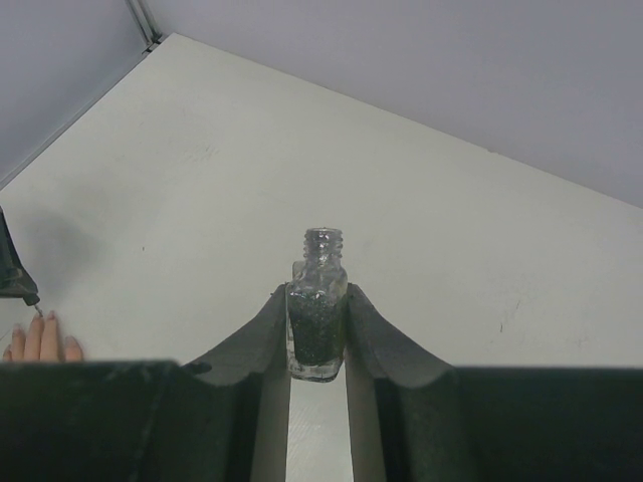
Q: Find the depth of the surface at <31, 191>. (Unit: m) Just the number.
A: 0.654
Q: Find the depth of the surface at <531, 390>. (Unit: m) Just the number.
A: 0.033
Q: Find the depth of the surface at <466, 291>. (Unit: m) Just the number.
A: 0.553
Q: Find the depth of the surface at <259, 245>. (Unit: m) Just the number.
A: 0.594
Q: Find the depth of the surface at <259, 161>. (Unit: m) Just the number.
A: 0.667
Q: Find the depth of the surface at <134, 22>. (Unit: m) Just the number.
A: 0.823
